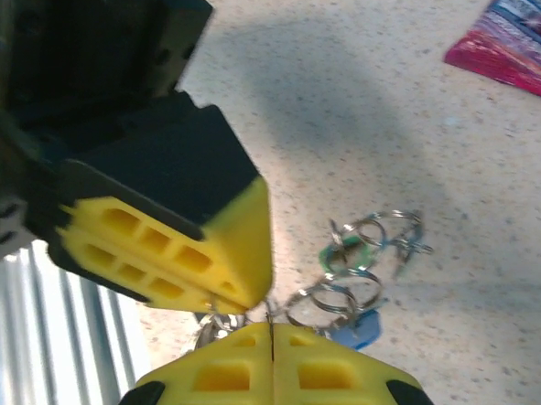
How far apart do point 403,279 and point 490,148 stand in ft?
0.364

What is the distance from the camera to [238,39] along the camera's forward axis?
0.335 meters

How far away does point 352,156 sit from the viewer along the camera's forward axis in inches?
10.79

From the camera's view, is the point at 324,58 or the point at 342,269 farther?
the point at 324,58

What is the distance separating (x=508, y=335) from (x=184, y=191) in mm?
224

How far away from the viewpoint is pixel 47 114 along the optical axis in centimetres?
9.2

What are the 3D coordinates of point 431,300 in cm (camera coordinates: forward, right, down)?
(23.2, 10.5, 6.4)

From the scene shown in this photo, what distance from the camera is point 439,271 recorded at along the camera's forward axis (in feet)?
0.775

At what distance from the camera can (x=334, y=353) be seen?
2.85 inches

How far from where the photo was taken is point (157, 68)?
0.377 feet

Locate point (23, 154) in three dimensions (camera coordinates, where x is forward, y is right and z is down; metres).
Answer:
(0.089, -0.062, -0.012)

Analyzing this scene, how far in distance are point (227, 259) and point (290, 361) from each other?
3.9 cm

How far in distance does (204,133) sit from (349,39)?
0.239 m

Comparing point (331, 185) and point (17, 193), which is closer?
point (17, 193)

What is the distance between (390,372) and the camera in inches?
2.54

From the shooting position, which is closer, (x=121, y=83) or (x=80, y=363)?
(x=121, y=83)

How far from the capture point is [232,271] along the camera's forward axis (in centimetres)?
10.4
